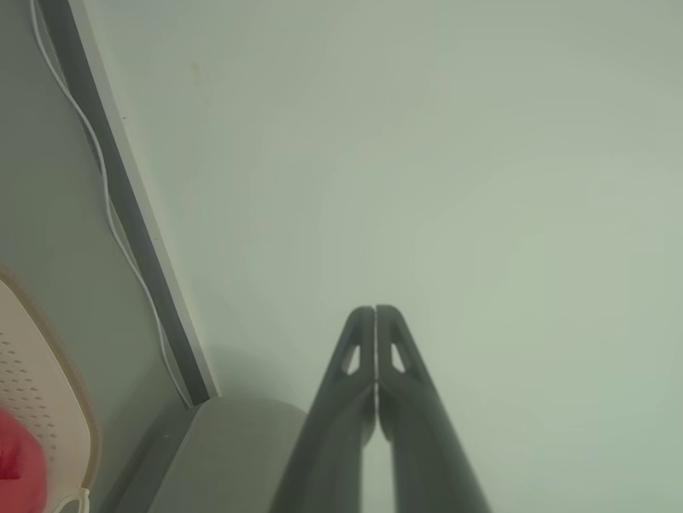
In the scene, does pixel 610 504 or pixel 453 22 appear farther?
pixel 610 504

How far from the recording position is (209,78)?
677mm

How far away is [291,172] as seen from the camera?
2.370 ft

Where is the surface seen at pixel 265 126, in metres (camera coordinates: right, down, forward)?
(-0.118, -0.207, 0.696)

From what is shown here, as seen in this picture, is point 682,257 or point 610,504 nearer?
point 682,257

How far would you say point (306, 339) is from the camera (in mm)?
872

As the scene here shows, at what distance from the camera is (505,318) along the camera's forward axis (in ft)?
2.571

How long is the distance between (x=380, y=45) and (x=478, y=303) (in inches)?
18.77

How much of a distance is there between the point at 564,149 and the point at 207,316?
29.06 inches

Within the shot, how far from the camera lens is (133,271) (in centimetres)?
82.4

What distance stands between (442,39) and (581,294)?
51.0 centimetres

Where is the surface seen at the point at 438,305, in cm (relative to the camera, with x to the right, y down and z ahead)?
(19.1, 9.6, 79.4)

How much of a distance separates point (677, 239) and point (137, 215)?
3.161 feet

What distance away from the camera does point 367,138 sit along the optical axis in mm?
680

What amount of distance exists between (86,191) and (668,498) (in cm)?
147.9

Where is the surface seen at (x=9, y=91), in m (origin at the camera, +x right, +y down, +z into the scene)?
(-0.445, -0.222, 0.598)

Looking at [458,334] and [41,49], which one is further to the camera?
[458,334]

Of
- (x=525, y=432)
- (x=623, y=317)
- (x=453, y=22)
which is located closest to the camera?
(x=453, y=22)

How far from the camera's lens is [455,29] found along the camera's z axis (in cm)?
59.7

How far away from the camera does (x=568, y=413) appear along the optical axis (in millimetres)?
857

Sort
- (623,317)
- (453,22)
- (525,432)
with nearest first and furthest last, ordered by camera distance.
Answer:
(453,22) < (623,317) < (525,432)

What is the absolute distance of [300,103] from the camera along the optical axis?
672 millimetres

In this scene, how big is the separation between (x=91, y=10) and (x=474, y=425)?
3.429ft
